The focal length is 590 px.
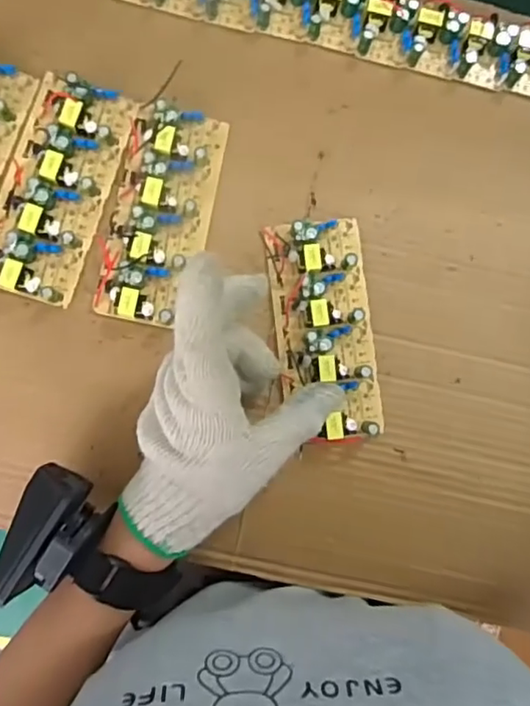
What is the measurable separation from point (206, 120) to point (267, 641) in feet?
1.014

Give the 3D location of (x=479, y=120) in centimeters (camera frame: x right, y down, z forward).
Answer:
(14.6, -15.8, 40.0)

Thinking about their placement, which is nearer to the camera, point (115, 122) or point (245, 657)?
point (245, 657)

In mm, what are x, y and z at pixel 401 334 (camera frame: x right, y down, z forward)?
(89, -12, 386)

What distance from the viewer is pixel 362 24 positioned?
397 millimetres

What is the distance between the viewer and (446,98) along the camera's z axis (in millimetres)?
400

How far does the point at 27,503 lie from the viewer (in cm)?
31.6

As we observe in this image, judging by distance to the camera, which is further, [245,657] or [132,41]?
[132,41]

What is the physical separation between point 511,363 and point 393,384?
8.0 centimetres

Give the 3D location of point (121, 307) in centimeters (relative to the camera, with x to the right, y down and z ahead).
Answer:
(-8.5, -2.7, 35.0)

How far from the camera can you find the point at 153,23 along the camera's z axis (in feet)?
1.252

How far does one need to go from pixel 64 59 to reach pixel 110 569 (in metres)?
0.309

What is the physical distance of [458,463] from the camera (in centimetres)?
38.0

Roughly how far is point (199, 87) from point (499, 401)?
28.3 cm

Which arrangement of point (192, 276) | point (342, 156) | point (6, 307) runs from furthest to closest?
point (342, 156)
point (6, 307)
point (192, 276)

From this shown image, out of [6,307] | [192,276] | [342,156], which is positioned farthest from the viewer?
[342,156]

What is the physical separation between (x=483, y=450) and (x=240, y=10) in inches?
12.99

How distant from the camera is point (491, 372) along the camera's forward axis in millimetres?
387

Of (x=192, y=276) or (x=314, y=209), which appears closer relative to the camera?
(x=192, y=276)

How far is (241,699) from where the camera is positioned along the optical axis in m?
0.269

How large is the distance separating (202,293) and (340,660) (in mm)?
189

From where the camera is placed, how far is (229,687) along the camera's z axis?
27.5 centimetres

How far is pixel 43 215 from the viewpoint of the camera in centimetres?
35.2
